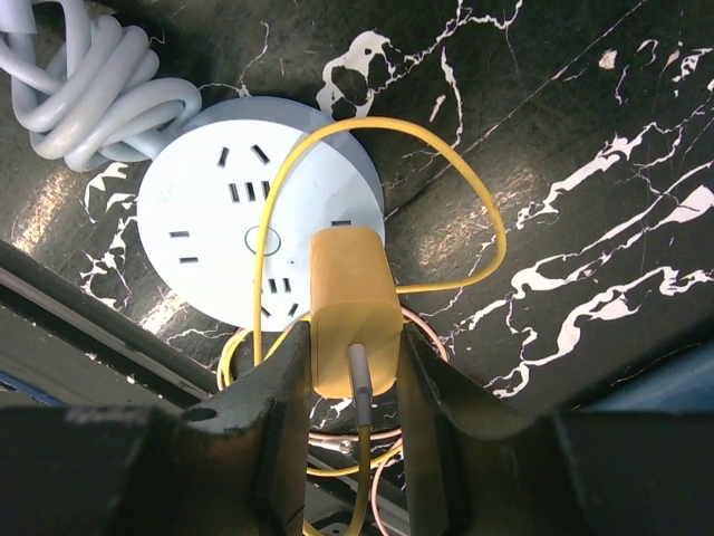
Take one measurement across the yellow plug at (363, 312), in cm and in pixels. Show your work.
Physical size ≈ 2.6 cm
Opposite edges: (311, 312), (401, 312)
Size in the image = 401 - 311 = 90 px
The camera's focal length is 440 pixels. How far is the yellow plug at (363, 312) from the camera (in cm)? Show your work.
Distance = focal length · physical size / size in the image = 440 · 2.6 / 90 = 12.7 cm
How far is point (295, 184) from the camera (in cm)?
16.3
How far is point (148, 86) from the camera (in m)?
0.14
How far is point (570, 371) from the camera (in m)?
0.25
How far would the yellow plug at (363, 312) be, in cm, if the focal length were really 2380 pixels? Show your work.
Distance = focal length · physical size / size in the image = 2380 · 2.6 / 90 = 68.8 cm
